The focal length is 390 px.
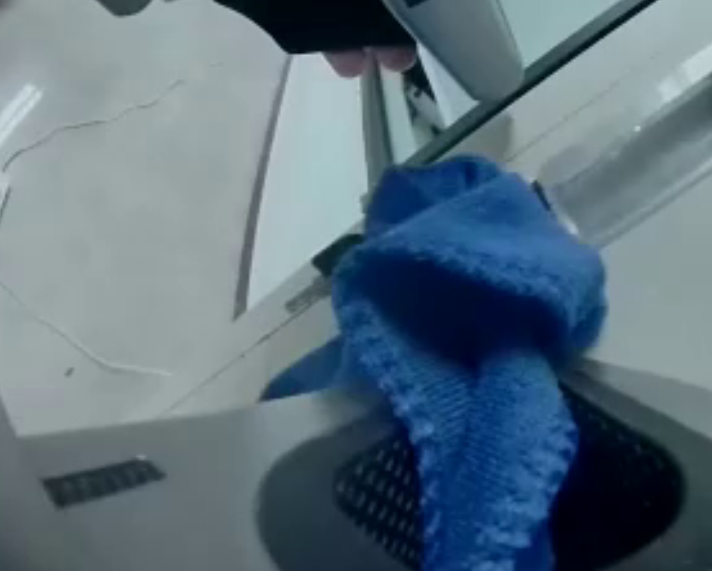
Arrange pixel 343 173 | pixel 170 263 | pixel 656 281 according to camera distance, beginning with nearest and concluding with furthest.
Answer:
1. pixel 656 281
2. pixel 170 263
3. pixel 343 173

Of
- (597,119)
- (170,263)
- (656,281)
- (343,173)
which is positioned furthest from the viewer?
(343,173)

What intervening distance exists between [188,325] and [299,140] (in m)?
0.932

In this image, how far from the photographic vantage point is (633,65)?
4.10 inches

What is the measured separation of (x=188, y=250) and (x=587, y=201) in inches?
61.00

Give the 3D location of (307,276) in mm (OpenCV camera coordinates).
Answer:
(-28, -5, 243)

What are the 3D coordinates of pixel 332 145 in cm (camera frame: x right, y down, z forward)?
(-12.9, -61.9, 175.9)

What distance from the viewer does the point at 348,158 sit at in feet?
5.613

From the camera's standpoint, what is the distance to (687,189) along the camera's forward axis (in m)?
0.082

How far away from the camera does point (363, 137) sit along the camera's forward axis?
1753 millimetres

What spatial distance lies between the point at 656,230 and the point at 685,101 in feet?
0.162

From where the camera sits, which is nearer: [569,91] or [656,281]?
[656,281]

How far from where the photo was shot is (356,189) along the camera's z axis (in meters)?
1.629

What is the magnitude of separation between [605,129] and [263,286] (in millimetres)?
1435

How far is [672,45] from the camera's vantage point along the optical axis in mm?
91

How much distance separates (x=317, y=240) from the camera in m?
1.537

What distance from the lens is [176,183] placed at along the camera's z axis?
1.588 meters

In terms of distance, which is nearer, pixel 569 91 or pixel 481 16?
pixel 481 16

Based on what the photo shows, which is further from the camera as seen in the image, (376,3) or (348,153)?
(348,153)

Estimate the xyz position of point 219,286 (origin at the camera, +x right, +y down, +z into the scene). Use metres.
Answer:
(-0.483, 0.016, 1.497)

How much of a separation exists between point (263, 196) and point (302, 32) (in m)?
1.587

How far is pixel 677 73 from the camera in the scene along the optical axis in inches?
3.46

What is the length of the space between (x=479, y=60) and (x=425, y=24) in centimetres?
2.5
